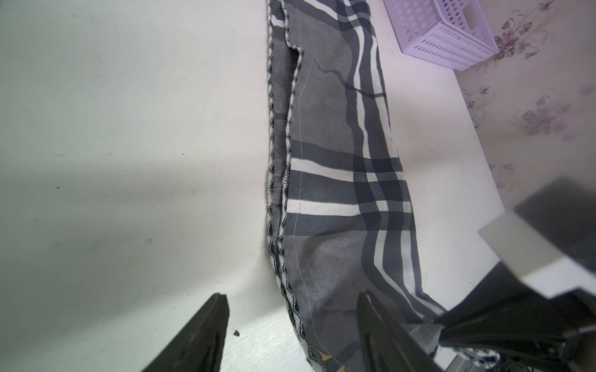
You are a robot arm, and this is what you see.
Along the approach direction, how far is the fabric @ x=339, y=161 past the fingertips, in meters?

Projected onto the approach axis, the distance from the fingertips to the fabric @ x=339, y=161 comes to 0.185 m.

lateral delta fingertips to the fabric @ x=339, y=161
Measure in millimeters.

Laterally, the fabric @ x=339, y=161 lies away from the gripper tips by 55 mm to the right.

